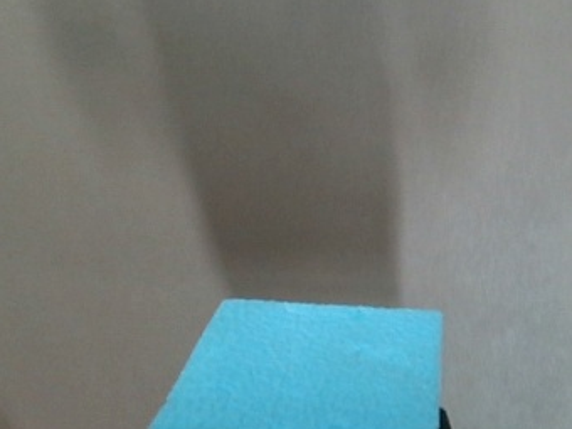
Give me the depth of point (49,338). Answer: It's about 10.6 inches away.
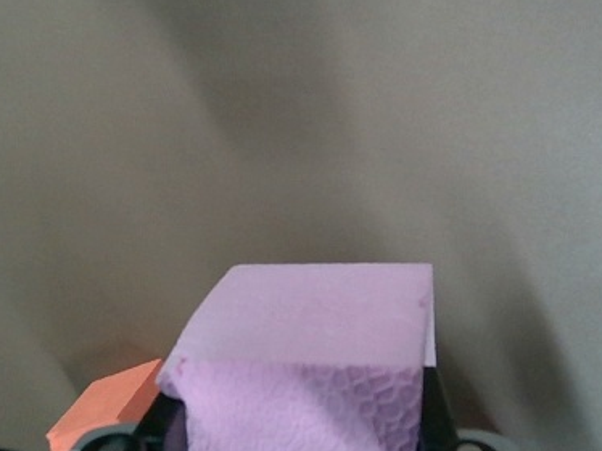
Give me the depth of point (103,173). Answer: It's about 14.6 inches away.
